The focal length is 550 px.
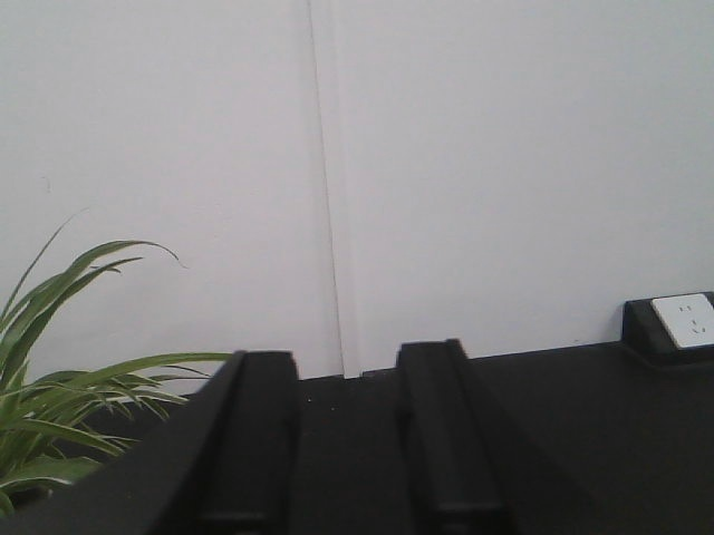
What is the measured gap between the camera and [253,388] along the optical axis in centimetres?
10.3

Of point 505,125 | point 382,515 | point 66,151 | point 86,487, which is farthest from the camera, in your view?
point 505,125

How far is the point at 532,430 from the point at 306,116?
49.1cm

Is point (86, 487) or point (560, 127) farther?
point (560, 127)

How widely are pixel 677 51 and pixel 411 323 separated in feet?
1.727

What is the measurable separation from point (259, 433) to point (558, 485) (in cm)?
4.6

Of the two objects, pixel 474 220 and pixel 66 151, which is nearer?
pixel 66 151

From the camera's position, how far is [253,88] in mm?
701

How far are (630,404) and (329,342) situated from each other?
0.412 meters

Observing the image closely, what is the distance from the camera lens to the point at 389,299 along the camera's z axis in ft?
2.666

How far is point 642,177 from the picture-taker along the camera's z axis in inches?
31.54

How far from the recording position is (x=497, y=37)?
0.718 metres

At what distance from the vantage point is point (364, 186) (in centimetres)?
75.6

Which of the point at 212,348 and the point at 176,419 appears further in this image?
the point at 212,348

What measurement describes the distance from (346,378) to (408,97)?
41.8cm

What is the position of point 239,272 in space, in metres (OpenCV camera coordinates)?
(-0.150, 0.040, 0.773)

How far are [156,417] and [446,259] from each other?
46.9 centimetres

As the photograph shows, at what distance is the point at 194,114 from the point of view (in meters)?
0.702

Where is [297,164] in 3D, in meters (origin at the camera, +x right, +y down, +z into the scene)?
(-0.065, -0.107, 0.736)

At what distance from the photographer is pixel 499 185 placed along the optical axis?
0.780 meters

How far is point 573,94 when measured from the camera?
2.470 feet

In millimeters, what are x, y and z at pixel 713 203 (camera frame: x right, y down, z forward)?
(549, -61, 826)

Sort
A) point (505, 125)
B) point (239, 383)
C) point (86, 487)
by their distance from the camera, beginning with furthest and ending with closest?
point (505, 125) → point (239, 383) → point (86, 487)
